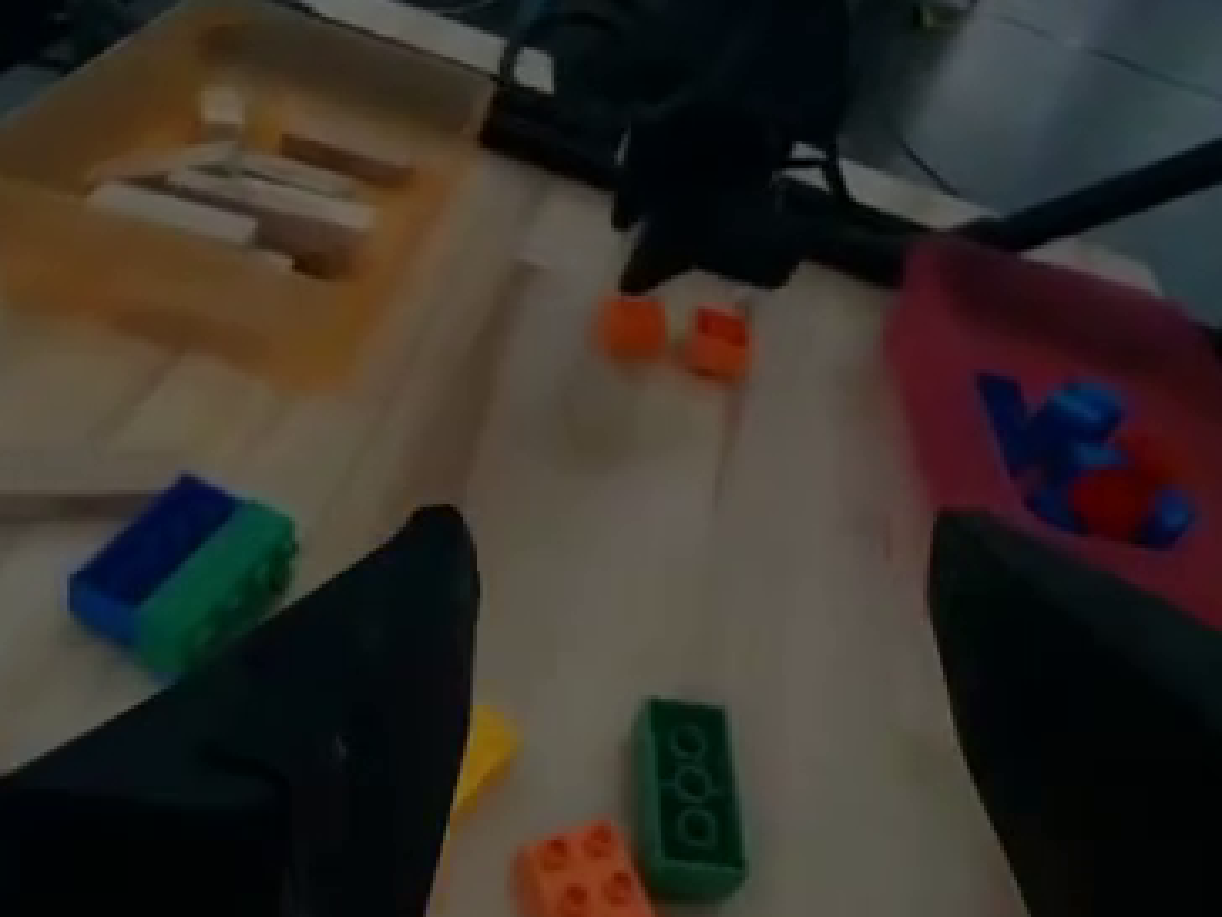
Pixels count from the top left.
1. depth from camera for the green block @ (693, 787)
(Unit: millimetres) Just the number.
379
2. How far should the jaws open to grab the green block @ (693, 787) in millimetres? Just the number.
36
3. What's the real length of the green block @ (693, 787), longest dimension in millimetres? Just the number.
68
